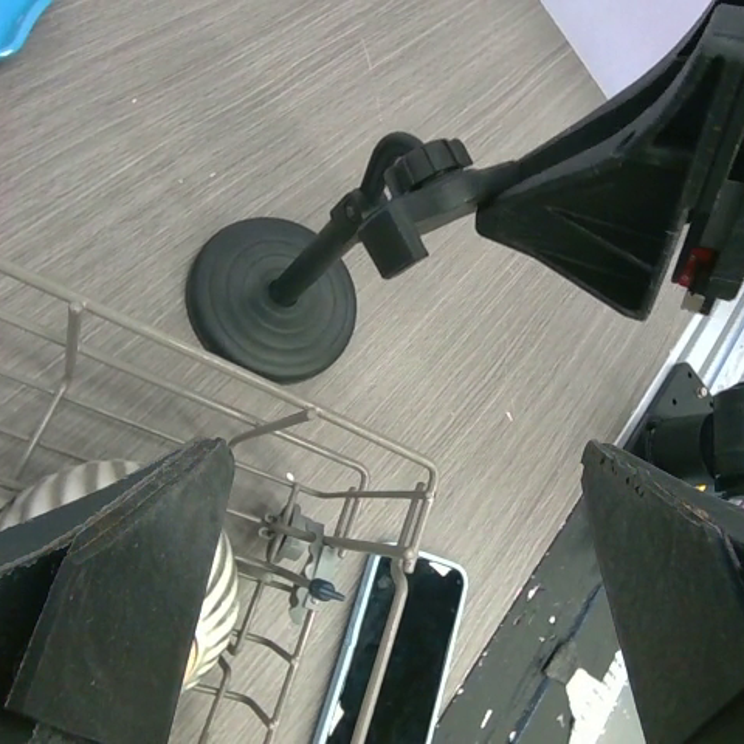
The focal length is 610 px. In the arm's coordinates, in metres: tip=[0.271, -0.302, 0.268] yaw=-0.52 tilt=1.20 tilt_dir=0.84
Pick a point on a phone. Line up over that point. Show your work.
Phone: pixel (408, 704)
Spot straight below the gripper: (205, 503)
Gap right in the image ≈ 0.136 m
Gap up in the image ≈ -0.124 m
Image right, in the arm's axes = (cos(yaw), sin(yaw)) = (cos(-0.52), sin(-0.52)) = (0.868, -0.497)
Image up, in the arm's axes = (-sin(yaw), cos(yaw)) = (0.497, 0.868)
Move = gap right × image right + gap up × image up = 0.136 × (0.868, -0.497) + (-0.124) × (0.497, 0.868) = (0.056, -0.175) m
Target = tip + move = (0.271, -0.302) + (0.056, -0.175) = (0.327, -0.477) m
Distance to move = √(0.056² + (-0.175)²) = 0.184 m
Lined up to begin with (within 0.02 m)? 0.184 ≥ 0.02, so no
